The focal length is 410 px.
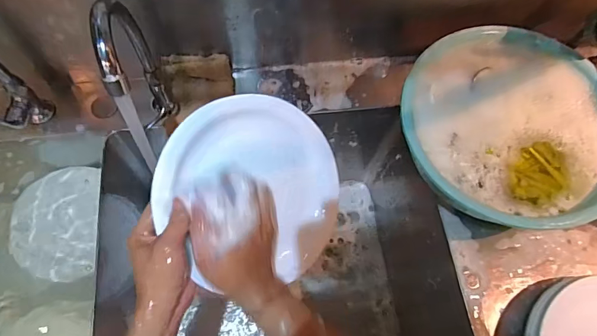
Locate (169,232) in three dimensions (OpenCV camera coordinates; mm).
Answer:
(-130, 65, 409)

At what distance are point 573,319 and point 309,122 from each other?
0.471 meters

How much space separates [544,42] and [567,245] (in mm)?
317

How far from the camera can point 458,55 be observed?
2.012 ft

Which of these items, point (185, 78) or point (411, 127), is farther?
point (185, 78)

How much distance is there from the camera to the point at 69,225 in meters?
0.723

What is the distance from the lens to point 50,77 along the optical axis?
68.1 cm

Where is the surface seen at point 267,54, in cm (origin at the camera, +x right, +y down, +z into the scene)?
(-5.3, -19.8, 70.5)

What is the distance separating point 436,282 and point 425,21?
1.498 feet

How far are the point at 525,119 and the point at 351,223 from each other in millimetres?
476

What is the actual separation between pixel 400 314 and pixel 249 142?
1.973 feet

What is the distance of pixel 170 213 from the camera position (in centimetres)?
42.1

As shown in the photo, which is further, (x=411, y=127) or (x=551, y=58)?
(x=551, y=58)

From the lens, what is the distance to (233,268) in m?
0.414

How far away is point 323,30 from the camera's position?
0.700 metres

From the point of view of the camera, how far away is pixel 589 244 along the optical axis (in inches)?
24.32

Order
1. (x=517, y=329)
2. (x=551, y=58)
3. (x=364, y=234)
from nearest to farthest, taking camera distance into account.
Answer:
(x=517, y=329) < (x=551, y=58) < (x=364, y=234)

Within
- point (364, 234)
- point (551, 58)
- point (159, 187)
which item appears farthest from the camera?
point (364, 234)

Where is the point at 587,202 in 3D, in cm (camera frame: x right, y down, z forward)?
(38.4, 4.6, 54.0)

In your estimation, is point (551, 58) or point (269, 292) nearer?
point (269, 292)

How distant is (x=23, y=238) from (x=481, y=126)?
739mm

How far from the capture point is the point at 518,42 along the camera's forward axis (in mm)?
634

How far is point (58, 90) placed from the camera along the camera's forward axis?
0.696 m
